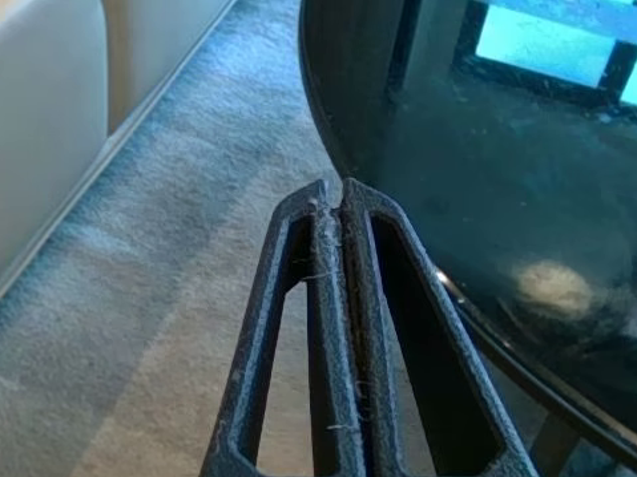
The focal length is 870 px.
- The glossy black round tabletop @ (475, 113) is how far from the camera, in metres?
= 0.626
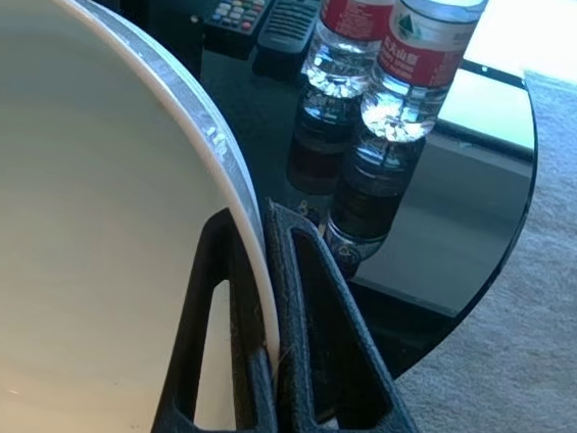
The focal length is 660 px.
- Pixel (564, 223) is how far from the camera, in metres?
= 1.220
